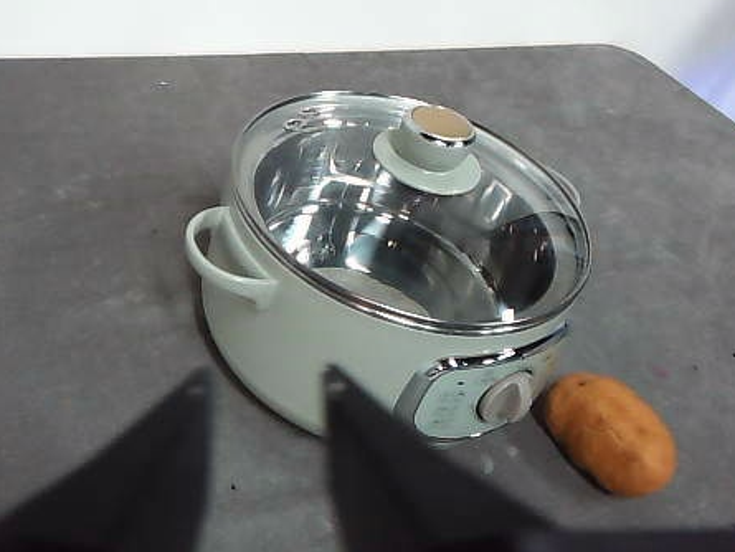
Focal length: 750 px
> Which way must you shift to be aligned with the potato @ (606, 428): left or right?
right
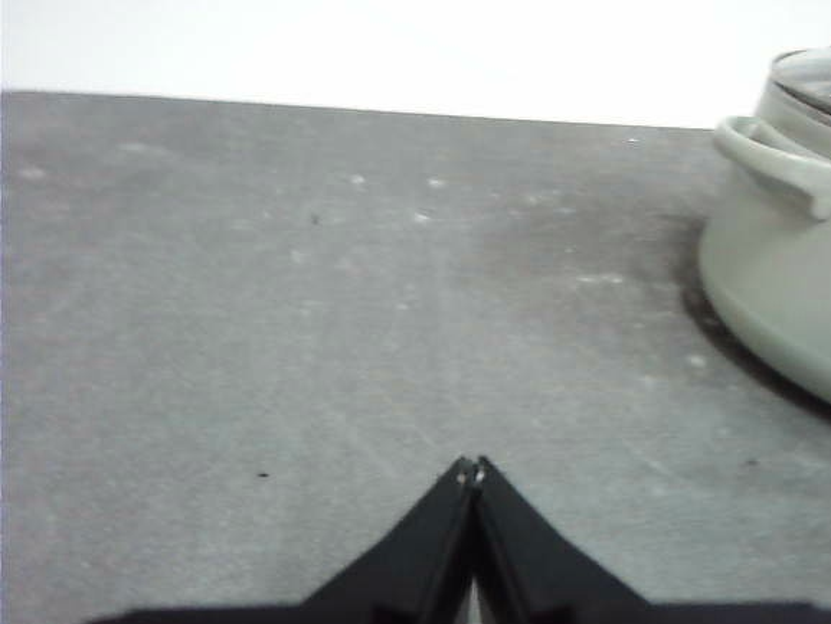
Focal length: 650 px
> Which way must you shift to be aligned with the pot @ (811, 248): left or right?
right
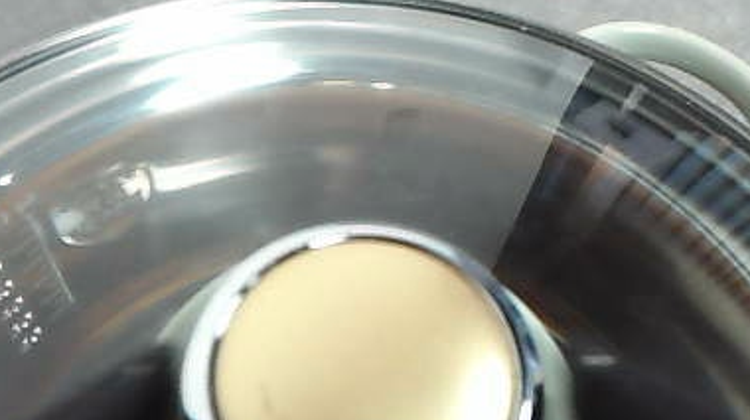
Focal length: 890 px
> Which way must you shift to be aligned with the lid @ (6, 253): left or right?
left
